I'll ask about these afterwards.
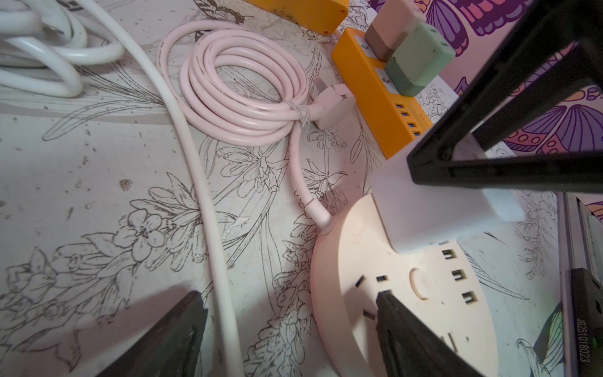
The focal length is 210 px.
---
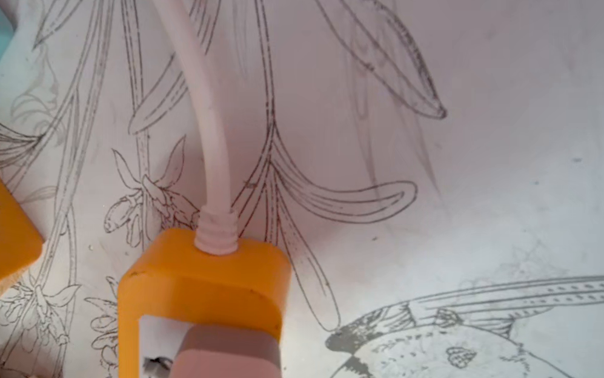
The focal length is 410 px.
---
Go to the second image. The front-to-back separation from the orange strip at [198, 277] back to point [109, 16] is 27 mm.
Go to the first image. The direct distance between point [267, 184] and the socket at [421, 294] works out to 101 mm.
